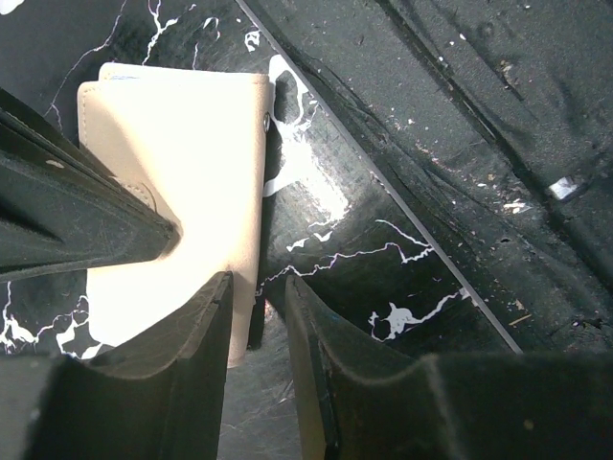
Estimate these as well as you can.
### Please report the distance between the lens and the spot at (478, 206).
14.1 cm

### Estimate the distance that separates the spot at (112, 224) and the spot at (459, 149).
11.8 cm

### the spot at (260, 134) further than 10 cm from cam
yes

### Give me the range from the camera to the spot at (117, 105).
15.0 cm

### camera to the spot at (313, 234) distance pls
14.8 cm

### Compute the depth of the spot at (459, 149) in camera coordinates.
14.0 cm

### What's the camera depth reading for the spot at (396, 169)?
14.5 cm

